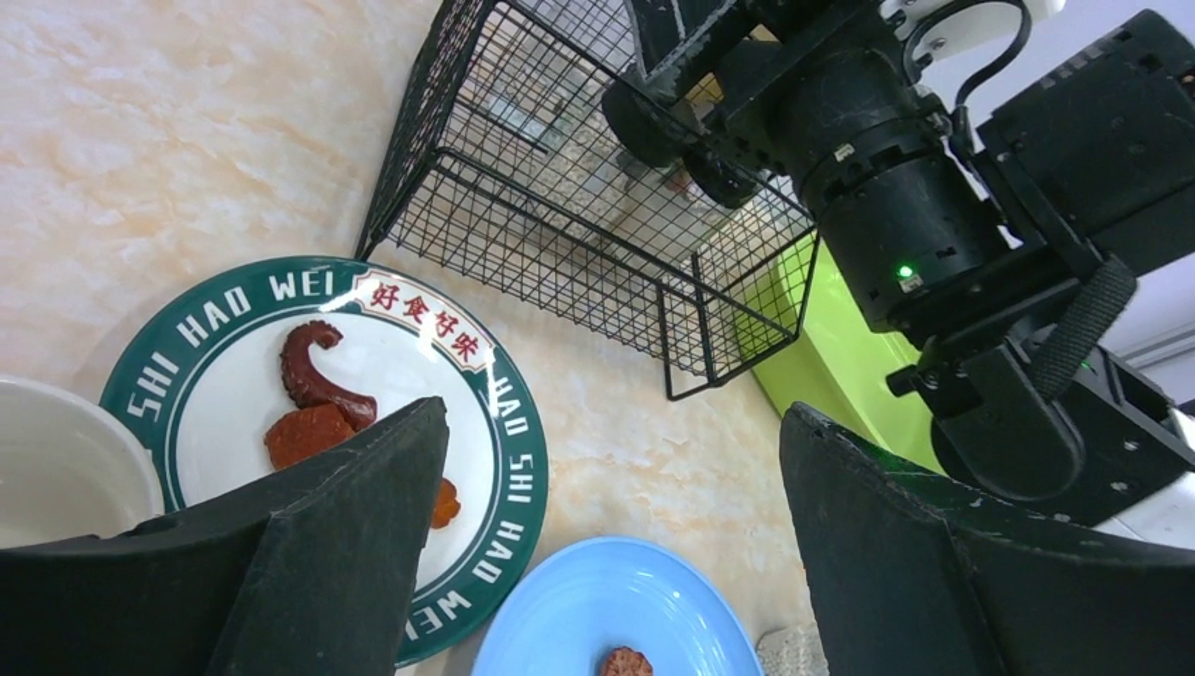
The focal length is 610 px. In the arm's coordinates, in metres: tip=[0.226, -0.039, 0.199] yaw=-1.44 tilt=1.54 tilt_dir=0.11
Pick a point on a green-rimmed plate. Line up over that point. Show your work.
Green-rimmed plate: at (196, 397)
Spot straight below the gripper: (347, 590)
Offset right in the picture ~ -0.086 m
Offset up in the picture ~ 0.062 m
Picture right, in the arm's axes = (cos(yaw), sin(yaw)) = (cos(-1.44), sin(-1.44)) = (0.130, -0.991)
Picture up, in the arm's axes = (-sin(yaw), cos(yaw)) = (0.991, 0.130)
Move = offset right * picture right + offset up * picture up = -0.086 * (0.130, -0.991) + 0.062 * (0.991, 0.130) = (0.050, 0.093) m
New position = tip + move = (0.226, -0.039) + (0.050, 0.093) = (0.276, 0.054) m
Distance to move = sqrt(0.050**2 + 0.093**2) = 0.106 m
Already lined up (within 0.02 m)? 0.106 >= 0.02, so no
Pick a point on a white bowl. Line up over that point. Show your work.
White bowl: at (81, 489)
Spot straight below the gripper: (347, 590)
Offset right in the picture ~ -0.103 m
Offset up in the picture ~ 0.002 m
Picture right, in the arm's axes = (cos(yaw), sin(yaw)) = (cos(-1.44), sin(-1.44)) = (0.130, -0.991)
Picture up, in the arm's axes = (-sin(yaw), cos(yaw)) = (0.991, 0.130)
Move = offset right * picture right + offset up * picture up = -0.103 * (0.130, -0.991) + 0.002 * (0.991, 0.130) = (-0.011, 0.102) m
New position = tip + move = (0.226, -0.039) + (-0.011, 0.102) = (0.215, 0.063) m
Distance to move = sqrt((-0.011)**2 + 0.102**2) = 0.103 m
Already lined up (within 0.02 m)? 0.103 >= 0.02, so no
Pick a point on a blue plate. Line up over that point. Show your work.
Blue plate: at (612, 595)
Spot straight below the gripper: (347, 590)
Offset right in the picture ~ 0.140 m
Offset up in the picture ~ 0.019 m
Picture right, in the arm's axes = (cos(yaw), sin(yaw)) = (cos(-1.44), sin(-1.44)) = (0.130, -0.991)
Picture up, in the arm's axes = (-sin(yaw), cos(yaw)) = (0.991, 0.130)
Move = offset right * picture right + offset up * picture up = 0.140 * (0.130, -0.991) + 0.019 * (0.991, 0.130) = (0.037, -0.136) m
New position = tip + move = (0.226, -0.039) + (0.037, -0.136) = (0.263, -0.175) m
Distance to move = sqrt(0.037**2 + (-0.136)**2) = 0.141 m
Already lined up (within 0.02 m)? 0.141 >= 0.02, so no
